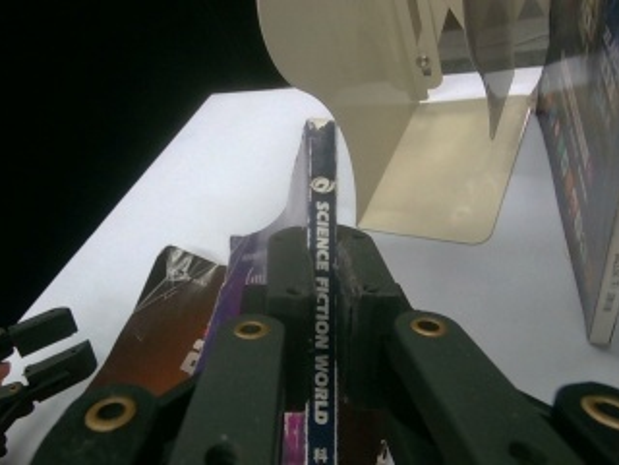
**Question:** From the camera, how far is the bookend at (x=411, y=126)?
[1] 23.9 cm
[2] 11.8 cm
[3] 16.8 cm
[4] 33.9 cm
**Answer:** 4

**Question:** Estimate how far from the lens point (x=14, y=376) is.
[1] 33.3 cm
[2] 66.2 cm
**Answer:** 1

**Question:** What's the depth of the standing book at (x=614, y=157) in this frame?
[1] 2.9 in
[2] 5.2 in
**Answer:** 2

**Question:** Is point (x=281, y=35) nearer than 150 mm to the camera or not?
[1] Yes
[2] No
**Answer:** 2

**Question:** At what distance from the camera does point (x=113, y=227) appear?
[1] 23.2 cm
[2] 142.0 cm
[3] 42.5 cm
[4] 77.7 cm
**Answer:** 3

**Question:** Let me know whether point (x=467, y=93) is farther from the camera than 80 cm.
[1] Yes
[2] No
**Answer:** 2

